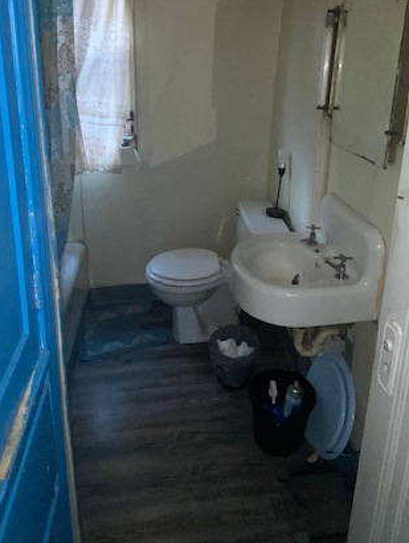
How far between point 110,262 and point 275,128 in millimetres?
1315

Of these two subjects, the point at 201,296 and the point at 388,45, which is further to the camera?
the point at 201,296

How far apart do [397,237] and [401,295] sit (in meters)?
0.14

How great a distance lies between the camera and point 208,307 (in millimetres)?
2598

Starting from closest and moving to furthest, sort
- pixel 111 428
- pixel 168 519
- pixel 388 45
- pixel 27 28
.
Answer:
pixel 27 28 → pixel 388 45 → pixel 168 519 → pixel 111 428

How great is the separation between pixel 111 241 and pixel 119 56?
110 centimetres

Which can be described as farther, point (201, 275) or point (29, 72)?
point (201, 275)

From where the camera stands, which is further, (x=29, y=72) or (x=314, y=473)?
(x=314, y=473)

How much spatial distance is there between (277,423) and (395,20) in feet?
4.95

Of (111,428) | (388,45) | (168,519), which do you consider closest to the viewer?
(388,45)

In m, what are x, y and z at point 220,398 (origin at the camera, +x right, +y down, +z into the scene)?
(0.09, 0.56, 2.27)

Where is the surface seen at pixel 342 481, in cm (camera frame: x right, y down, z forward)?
(54, 78, 187)

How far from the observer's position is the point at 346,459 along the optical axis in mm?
1848

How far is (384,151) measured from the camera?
1.33 metres

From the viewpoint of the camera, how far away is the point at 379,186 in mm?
1431

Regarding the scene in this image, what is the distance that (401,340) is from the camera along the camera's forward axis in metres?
1.09

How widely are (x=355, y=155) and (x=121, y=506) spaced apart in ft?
5.05

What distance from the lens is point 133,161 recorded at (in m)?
2.58

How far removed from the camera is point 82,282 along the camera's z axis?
2.68 m

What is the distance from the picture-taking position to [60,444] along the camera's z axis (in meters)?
1.16

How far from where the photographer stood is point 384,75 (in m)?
1.30

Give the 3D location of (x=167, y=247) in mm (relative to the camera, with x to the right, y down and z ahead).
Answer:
(-223, -186, 2887)

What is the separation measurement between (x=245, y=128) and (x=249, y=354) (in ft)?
4.27
